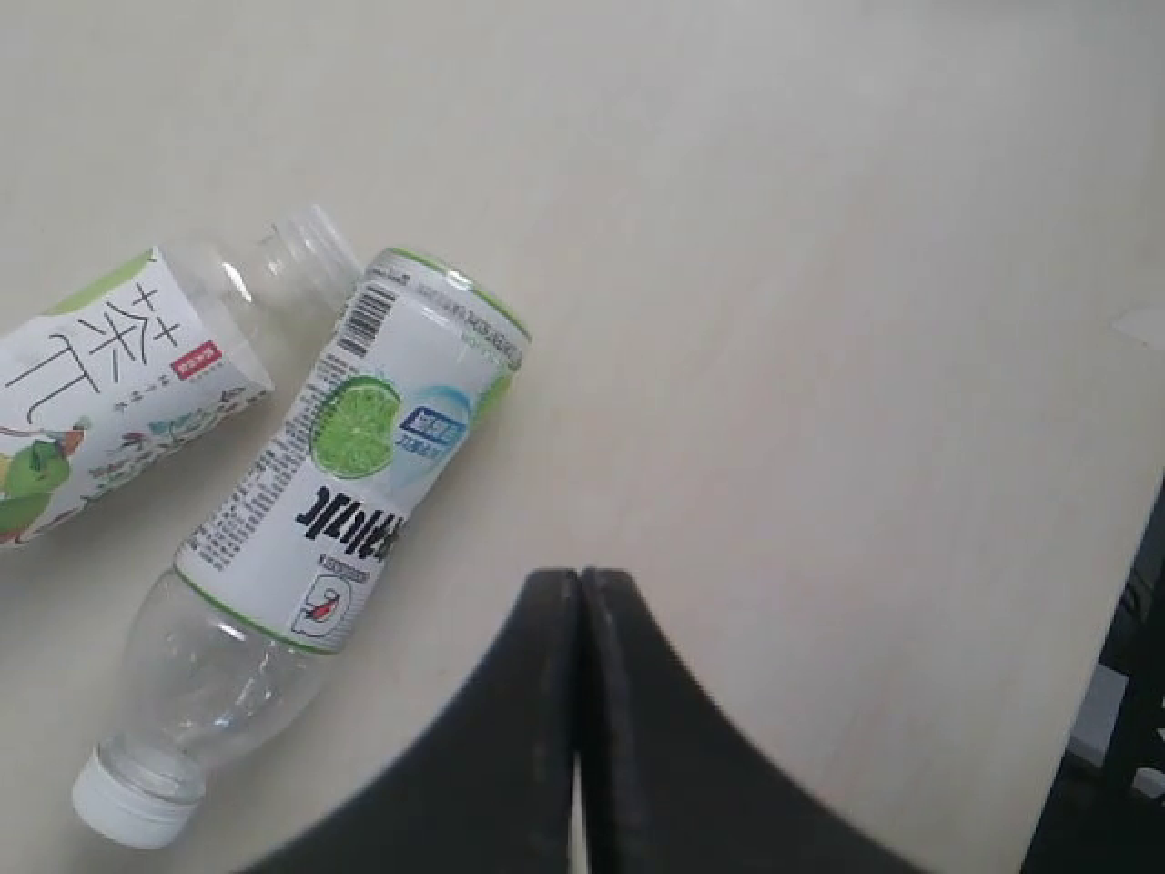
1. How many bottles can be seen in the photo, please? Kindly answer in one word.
Two
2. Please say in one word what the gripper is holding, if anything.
Nothing
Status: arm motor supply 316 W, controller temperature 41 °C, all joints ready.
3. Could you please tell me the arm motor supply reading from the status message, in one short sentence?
The arm motor supply reading is 316 W.
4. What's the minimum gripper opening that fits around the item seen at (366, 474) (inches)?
The item seen at (366, 474): about 2.4 in.
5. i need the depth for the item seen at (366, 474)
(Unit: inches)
It's about 12.2 in away.
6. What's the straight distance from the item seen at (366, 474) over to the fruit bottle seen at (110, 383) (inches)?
Looks like 3.7 in.
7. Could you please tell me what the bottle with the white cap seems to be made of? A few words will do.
Clear plastic
